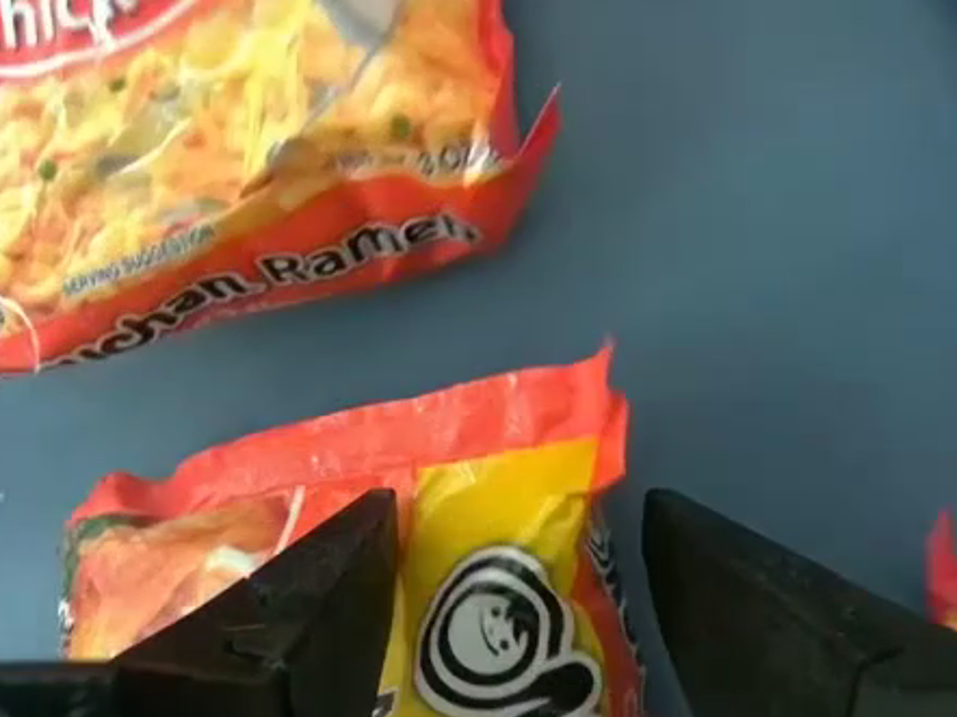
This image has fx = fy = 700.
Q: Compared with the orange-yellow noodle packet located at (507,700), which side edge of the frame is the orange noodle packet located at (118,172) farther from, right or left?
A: right
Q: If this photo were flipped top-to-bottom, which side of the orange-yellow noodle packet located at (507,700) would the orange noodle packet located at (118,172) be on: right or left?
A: left
